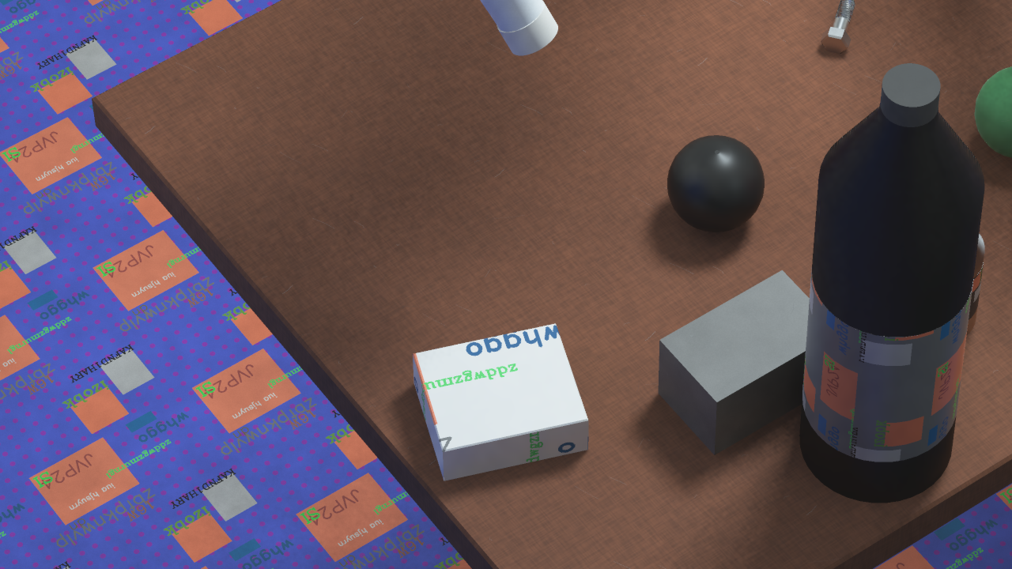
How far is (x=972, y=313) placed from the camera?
7.658 ft

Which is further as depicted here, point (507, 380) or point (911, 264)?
point (507, 380)

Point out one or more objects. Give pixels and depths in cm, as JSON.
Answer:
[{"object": "bolt", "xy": [839, 28], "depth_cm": 247.9}, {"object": "box", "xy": [500, 401], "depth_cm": 228.6}]

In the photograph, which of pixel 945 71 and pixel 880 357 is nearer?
pixel 880 357

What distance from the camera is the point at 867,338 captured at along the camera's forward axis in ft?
7.082

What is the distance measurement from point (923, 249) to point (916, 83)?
93 mm

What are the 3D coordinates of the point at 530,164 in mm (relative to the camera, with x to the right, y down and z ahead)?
(15, -73, 2434)

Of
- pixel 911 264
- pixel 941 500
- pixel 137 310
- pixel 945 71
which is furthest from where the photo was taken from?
pixel 137 310

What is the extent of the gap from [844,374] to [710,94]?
0.327 meters

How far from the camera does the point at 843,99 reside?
2.463 m

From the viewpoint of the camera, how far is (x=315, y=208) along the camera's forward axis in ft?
7.924

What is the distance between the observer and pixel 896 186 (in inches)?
81.85

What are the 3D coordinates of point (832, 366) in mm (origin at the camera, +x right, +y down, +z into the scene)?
(179, 45, 2196)

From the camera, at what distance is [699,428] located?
2.297 m

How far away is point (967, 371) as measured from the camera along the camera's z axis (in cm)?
233.2

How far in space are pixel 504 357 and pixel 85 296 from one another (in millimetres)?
1098

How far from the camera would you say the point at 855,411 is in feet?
7.258

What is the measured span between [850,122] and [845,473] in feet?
0.924
